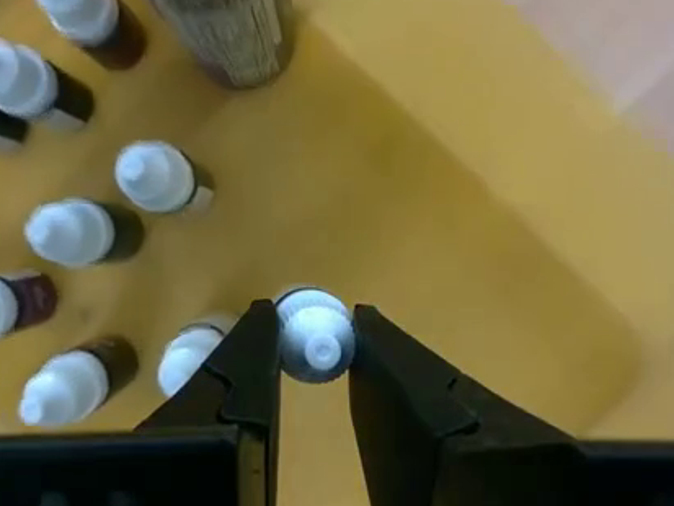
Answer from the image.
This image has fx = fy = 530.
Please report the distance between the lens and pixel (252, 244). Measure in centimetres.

16.7 centimetres.

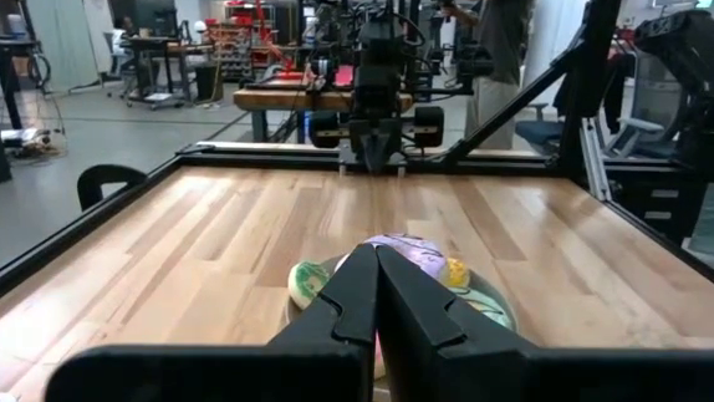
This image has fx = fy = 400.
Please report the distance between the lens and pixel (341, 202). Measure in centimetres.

65.4 centimetres.

